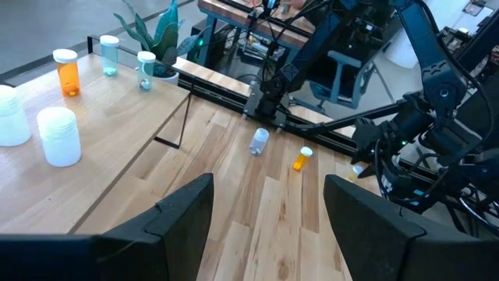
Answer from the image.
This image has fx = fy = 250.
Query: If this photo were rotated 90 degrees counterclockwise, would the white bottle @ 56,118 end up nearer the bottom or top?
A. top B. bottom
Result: B.
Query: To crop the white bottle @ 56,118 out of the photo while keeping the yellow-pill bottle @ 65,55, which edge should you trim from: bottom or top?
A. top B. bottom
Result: B.
